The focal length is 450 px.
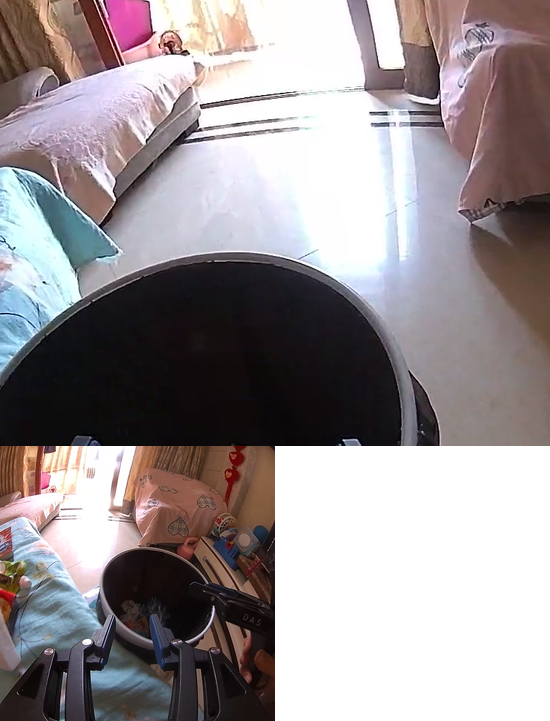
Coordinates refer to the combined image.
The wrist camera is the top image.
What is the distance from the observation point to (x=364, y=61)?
6.718ft

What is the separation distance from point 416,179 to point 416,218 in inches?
8.70

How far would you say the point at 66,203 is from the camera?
2.366 ft

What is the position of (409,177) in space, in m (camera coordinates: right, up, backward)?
(0.409, 0.152, -1.334)

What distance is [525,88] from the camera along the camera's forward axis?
2.699 ft

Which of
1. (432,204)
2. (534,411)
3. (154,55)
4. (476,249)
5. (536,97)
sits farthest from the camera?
(154,55)

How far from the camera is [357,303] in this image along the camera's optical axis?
180mm

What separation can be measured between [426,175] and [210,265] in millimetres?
1216

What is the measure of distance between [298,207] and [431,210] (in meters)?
0.380

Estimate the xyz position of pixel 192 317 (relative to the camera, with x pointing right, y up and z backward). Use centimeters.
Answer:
(-4.6, -5.2, -24.2)

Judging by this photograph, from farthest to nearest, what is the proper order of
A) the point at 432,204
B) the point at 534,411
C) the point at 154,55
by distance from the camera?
the point at 154,55 → the point at 432,204 → the point at 534,411

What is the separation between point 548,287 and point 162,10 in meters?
3.499

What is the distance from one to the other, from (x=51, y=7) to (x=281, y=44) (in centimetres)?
171.7

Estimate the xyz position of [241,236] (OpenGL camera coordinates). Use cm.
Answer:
(-9.2, -3.7, -123.8)

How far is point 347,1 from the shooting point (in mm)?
1894

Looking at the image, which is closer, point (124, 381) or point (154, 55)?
point (124, 381)

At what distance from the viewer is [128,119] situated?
149.8 centimetres

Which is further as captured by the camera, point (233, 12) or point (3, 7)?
point (233, 12)

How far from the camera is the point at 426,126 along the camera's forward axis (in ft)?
5.419

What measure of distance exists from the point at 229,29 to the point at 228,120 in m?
1.702

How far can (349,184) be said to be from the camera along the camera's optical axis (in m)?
1.375

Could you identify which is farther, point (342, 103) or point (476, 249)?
point (342, 103)

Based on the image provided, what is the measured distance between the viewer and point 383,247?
1.067 meters
